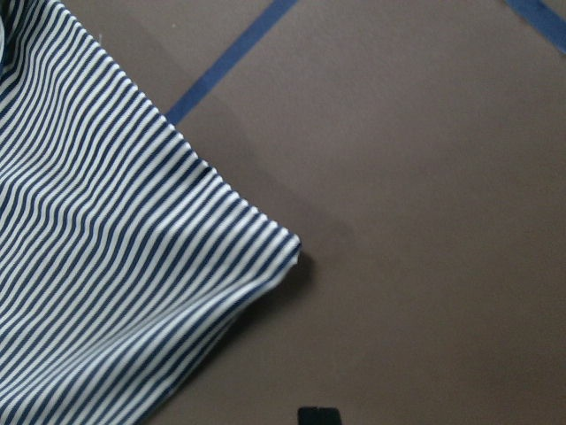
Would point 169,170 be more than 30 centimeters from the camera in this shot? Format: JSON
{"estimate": false}
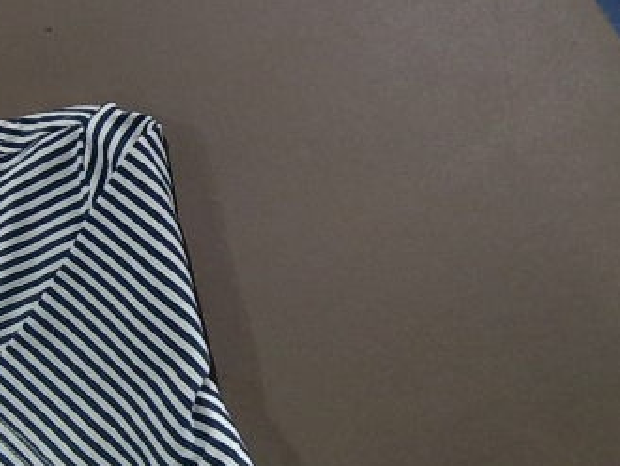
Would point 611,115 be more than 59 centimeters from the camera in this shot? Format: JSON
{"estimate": false}
